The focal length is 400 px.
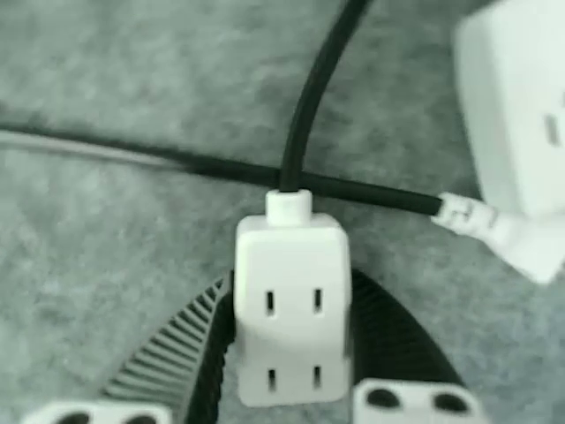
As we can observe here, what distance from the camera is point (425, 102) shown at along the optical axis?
0.329 feet

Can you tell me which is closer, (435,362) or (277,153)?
(435,362)

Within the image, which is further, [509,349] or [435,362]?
[509,349]

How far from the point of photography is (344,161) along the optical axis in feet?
0.344

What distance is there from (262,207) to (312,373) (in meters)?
0.045

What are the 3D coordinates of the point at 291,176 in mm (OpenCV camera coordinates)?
(3, -9, 95)

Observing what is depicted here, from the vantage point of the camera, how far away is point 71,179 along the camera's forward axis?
102 millimetres

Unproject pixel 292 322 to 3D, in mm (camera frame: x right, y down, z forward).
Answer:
(3, 28, 100)

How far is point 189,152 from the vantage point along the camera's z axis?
3.97 inches

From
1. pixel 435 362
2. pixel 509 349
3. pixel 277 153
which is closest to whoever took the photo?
pixel 435 362

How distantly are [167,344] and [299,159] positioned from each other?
0.169ft

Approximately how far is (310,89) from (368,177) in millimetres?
30

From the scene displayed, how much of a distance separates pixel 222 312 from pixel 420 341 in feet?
0.156

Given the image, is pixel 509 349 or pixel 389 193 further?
pixel 509 349

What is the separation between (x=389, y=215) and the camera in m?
0.111

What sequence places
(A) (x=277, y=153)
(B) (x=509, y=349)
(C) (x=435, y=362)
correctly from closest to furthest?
(C) (x=435, y=362) → (A) (x=277, y=153) → (B) (x=509, y=349)

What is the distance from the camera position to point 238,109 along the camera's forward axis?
0.098m

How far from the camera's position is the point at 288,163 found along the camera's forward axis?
94 millimetres

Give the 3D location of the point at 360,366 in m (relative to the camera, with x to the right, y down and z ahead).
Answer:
(0.016, 0.032, 0.082)

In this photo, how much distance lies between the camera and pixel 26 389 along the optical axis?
4.94 inches

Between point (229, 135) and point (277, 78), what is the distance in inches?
0.71

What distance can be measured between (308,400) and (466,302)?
0.058 meters

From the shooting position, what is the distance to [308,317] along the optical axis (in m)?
0.100
